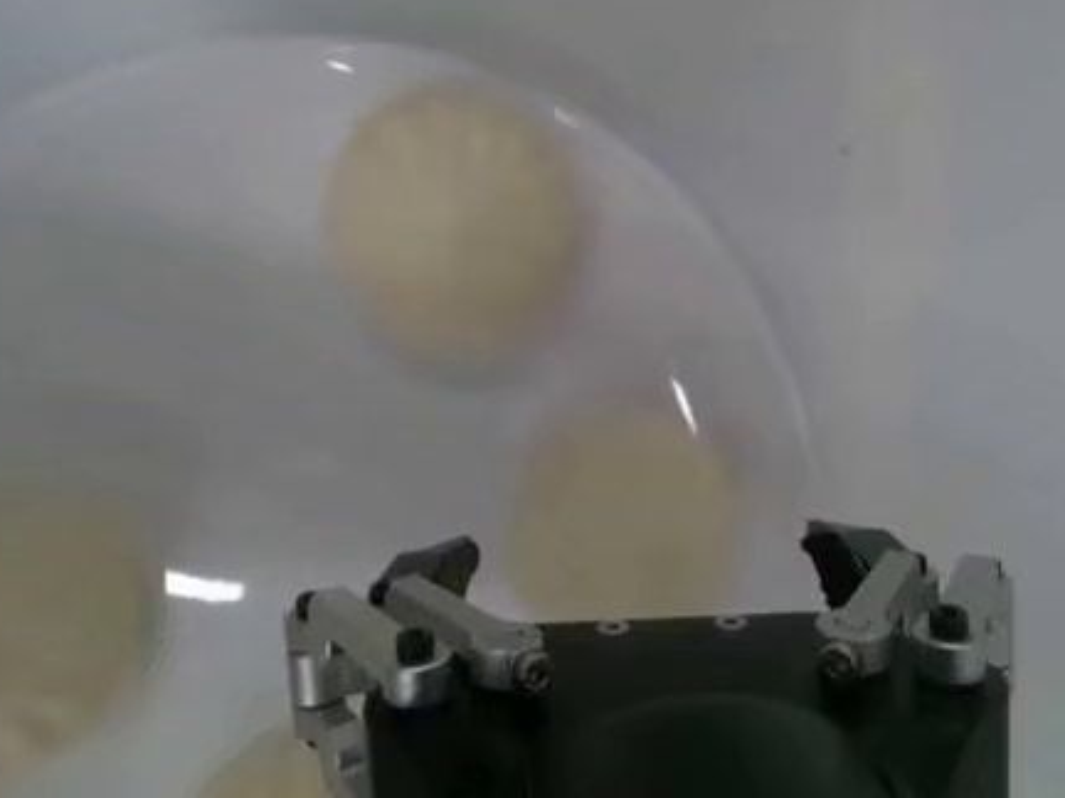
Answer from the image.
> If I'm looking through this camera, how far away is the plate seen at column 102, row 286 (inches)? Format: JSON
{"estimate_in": 9.7}
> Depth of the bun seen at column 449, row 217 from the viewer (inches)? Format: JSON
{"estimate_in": 11.0}
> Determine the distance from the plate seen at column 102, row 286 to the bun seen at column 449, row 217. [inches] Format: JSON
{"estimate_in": 4.3}
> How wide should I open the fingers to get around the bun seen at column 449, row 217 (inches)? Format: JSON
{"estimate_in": 3.3}
